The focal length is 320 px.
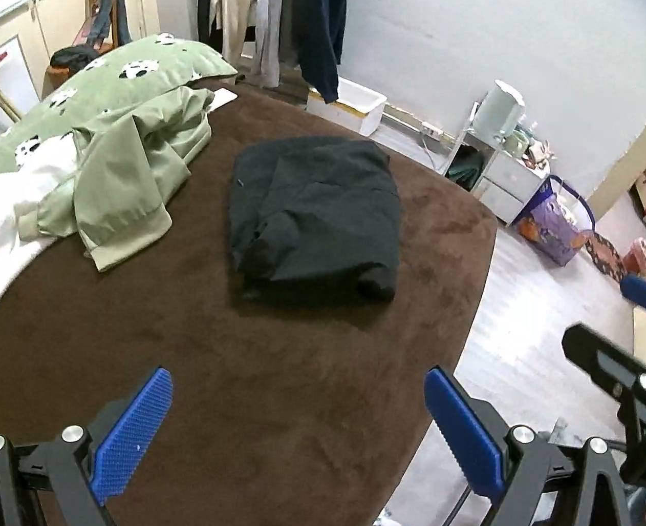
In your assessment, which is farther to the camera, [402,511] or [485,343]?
[485,343]

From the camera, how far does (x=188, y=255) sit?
557 millimetres

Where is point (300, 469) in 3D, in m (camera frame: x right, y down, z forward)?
(-0.028, 0.308, 0.396)

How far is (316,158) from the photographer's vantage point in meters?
0.598

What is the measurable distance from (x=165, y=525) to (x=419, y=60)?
72.67 inches

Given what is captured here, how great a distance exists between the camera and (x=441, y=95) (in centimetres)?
135.8

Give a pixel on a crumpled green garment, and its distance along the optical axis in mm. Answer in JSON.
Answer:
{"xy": [133, 176], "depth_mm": 490}

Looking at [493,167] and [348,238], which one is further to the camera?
[493,167]

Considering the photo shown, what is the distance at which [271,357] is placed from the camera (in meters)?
0.483

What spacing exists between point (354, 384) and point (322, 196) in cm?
33.4

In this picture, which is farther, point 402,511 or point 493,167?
point 493,167

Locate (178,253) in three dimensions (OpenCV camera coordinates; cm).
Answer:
(-27.4, -2.0, 55.6)

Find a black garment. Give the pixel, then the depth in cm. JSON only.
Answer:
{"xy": [315, 219], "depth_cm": 52.6}

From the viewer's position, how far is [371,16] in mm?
1192

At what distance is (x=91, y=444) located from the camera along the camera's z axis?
0.057m

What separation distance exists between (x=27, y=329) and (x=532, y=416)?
1.577 m

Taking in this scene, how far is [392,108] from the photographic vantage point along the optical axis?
1552mm

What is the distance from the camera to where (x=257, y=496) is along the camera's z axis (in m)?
0.364

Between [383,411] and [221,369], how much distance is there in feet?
0.885

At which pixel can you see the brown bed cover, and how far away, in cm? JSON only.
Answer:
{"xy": [200, 402], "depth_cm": 42.7}
